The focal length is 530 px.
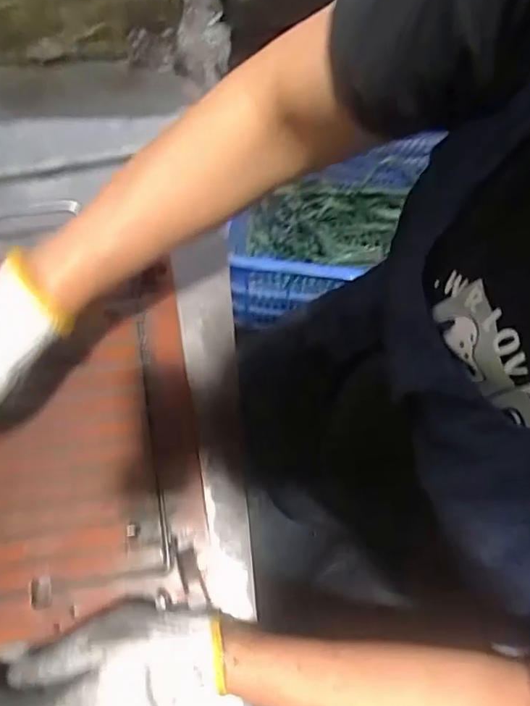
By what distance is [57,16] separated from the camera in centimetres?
49.0

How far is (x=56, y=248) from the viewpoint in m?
0.33

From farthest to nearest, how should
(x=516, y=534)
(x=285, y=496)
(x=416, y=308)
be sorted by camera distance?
(x=285, y=496) > (x=416, y=308) > (x=516, y=534)

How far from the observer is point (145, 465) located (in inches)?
15.98

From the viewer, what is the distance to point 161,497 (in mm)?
400

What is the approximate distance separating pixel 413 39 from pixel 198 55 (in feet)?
1.16

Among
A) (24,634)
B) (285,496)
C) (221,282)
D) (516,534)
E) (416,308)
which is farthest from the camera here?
(285,496)

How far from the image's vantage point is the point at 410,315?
11.68 inches

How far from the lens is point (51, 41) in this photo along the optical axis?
1.728 feet

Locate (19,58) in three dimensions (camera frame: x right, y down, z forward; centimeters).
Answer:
(-25.1, -29.9, 53.7)

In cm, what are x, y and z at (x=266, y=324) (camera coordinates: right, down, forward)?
(-0.1, -6.1, 116.8)

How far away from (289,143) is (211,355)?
18.3 cm

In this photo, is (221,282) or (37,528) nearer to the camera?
(37,528)

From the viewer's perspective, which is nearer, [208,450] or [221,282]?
[208,450]

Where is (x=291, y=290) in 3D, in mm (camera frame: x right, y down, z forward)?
(48, -119, 1042)

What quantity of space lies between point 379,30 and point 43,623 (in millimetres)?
414

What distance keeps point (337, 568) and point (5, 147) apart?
1.753ft

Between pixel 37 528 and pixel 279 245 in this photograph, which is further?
pixel 279 245

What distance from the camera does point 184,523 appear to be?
1.295 feet

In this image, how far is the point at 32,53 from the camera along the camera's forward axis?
1.767 ft

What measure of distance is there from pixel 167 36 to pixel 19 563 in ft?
1.61

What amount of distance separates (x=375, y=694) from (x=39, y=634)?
23.0 cm

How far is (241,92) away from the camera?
326 millimetres
